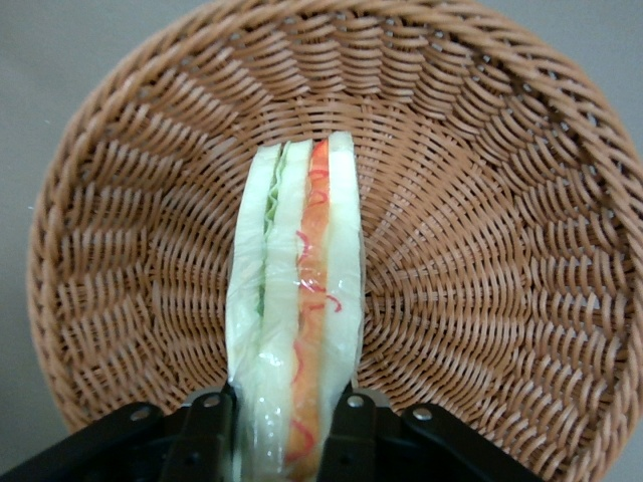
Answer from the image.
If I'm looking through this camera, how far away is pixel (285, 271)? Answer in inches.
5.6
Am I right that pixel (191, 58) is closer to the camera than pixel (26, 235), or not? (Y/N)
Y
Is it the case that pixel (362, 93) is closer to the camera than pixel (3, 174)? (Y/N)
Y
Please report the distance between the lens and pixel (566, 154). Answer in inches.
6.6
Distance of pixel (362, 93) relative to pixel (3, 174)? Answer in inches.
8.6
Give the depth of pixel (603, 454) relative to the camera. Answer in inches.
7.0
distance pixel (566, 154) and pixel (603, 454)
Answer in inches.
5.4
